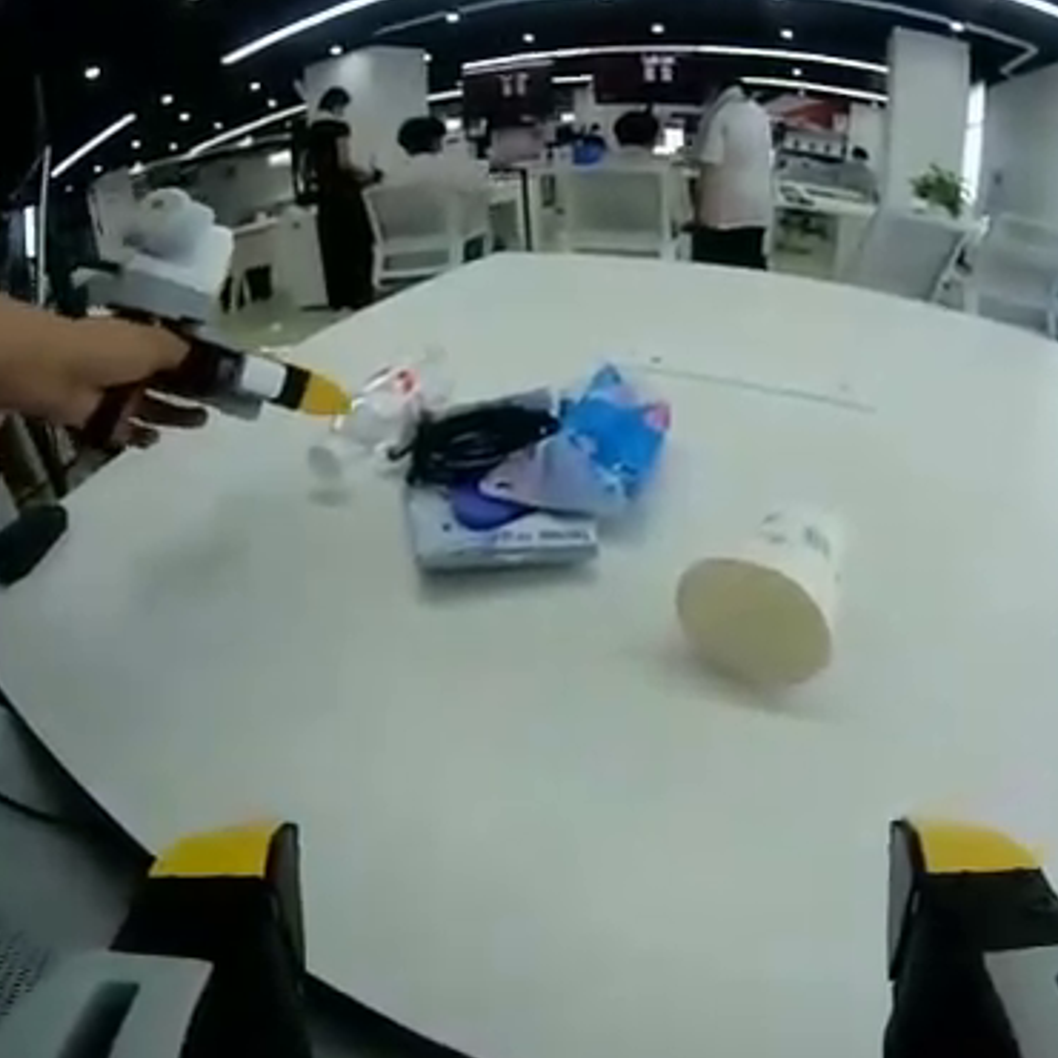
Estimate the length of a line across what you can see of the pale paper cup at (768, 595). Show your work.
True size ≈ 7.4 cm
Edge pixels: (678, 584), (837, 604)
Apparent size = √((837 − 678)² + (604 − 584)²) = 160 px
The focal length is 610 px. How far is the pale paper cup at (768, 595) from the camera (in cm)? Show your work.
Depth = focal length × true size / apparent size = 610 × 7.4 / 160 = 28.2 cm
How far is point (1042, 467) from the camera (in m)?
0.45
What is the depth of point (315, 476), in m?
0.45
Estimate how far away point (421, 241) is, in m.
2.73
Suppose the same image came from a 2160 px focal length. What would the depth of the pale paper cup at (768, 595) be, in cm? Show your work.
Depth = focal length × true size / apparent size = 2160 × 7.4 / 160 = 99.9 cm
